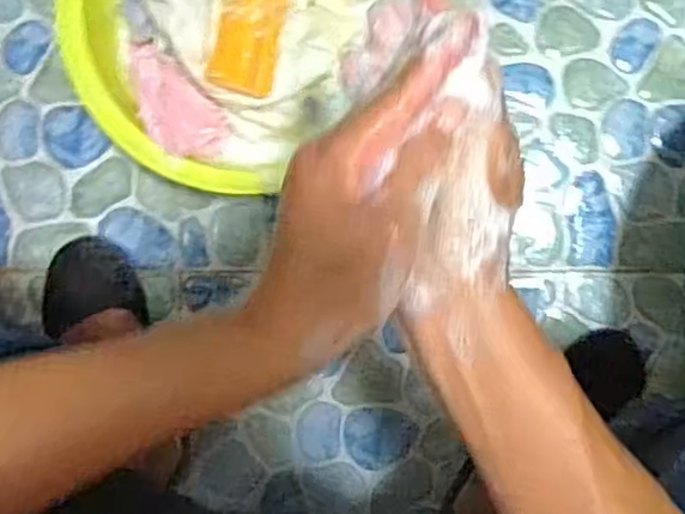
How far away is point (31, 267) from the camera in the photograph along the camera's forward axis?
758mm

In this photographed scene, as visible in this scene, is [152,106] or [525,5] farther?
[525,5]

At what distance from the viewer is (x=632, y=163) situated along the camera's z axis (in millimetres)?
732

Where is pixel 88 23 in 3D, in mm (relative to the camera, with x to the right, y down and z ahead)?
(-217, -200, 650)

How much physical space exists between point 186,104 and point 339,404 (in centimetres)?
32.4

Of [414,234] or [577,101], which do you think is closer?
[414,234]

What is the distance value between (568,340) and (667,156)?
0.683 ft

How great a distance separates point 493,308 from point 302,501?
53.1 centimetres

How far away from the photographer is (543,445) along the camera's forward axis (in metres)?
0.309

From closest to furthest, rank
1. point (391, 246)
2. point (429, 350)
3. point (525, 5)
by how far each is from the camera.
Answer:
point (391, 246)
point (429, 350)
point (525, 5)

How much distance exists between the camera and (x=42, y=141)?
750 millimetres

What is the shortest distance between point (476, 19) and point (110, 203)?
0.523 meters

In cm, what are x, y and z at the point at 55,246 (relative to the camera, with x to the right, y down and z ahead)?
(-28.0, -1.1, 75.5)

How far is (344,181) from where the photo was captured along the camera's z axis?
0.292m

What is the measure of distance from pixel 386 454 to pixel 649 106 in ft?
1.431

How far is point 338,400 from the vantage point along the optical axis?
0.756 meters

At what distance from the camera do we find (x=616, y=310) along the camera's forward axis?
74.9cm

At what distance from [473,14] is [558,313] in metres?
0.480

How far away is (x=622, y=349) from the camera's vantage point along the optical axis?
72.8 cm

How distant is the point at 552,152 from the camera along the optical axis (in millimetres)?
745

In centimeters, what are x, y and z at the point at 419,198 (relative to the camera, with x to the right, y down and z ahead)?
(3.0, -2.3, 29.1)

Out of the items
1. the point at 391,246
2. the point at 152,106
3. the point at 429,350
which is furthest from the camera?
the point at 152,106

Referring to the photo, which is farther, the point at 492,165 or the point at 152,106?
the point at 152,106
